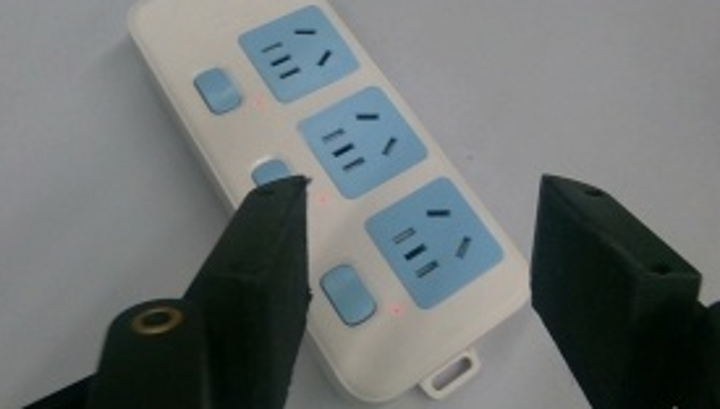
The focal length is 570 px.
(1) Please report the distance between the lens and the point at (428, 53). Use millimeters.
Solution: The depth is 247 mm.
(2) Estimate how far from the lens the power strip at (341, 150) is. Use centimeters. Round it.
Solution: That's 19 cm.
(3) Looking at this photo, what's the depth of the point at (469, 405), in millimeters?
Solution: It's about 193 mm away.
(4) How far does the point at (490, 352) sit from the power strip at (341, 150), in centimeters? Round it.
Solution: Roughly 9 cm.
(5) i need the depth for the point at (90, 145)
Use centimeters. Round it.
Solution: About 21 cm from the camera.
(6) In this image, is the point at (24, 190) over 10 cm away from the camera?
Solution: yes
